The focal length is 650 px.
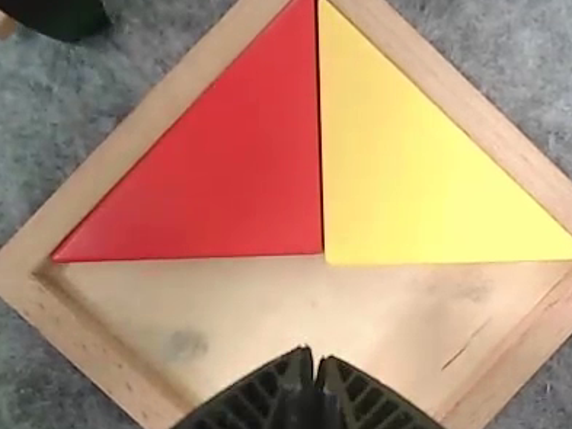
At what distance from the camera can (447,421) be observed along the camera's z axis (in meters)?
0.167

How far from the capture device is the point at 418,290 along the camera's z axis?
17.3cm

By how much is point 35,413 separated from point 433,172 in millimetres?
123

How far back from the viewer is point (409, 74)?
0.559 ft

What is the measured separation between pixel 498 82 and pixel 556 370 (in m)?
0.081

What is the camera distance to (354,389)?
119mm

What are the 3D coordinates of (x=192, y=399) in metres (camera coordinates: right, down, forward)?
(-0.025, 0.049, 0.176)

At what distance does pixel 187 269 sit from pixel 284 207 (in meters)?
0.032

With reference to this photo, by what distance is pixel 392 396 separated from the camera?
111mm

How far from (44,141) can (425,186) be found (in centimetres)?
10.1

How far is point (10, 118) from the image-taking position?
0.611ft

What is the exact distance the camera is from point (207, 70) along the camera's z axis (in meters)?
0.175

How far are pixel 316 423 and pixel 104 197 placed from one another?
8.6cm

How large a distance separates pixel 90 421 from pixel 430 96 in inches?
4.89

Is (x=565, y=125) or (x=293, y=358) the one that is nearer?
(x=293, y=358)

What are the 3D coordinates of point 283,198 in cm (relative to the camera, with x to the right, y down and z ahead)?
(-0.1, -0.4, 17.1)

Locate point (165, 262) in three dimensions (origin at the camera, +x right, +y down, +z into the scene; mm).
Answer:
(-32, 13, 179)

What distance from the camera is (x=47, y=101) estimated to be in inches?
7.32

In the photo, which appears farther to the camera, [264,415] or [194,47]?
[194,47]

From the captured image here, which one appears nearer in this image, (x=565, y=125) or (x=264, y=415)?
(x=264, y=415)

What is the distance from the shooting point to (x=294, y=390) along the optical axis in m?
0.116
